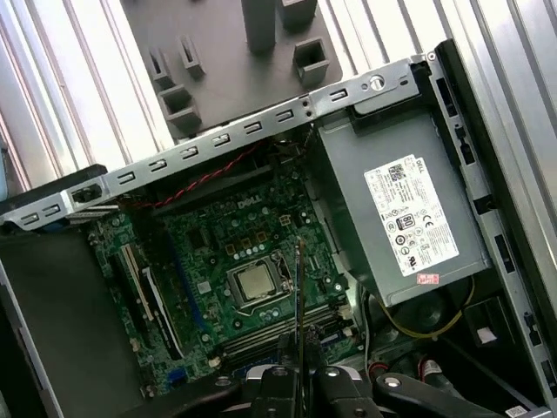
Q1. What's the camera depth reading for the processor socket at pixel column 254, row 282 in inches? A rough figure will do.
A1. 15

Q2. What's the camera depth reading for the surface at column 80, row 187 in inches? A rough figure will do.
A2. 9

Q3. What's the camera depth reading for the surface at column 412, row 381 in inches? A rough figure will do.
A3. 4

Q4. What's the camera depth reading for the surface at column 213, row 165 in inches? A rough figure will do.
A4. 9

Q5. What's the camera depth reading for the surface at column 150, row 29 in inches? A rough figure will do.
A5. 15

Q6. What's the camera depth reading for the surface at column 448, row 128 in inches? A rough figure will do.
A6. 9

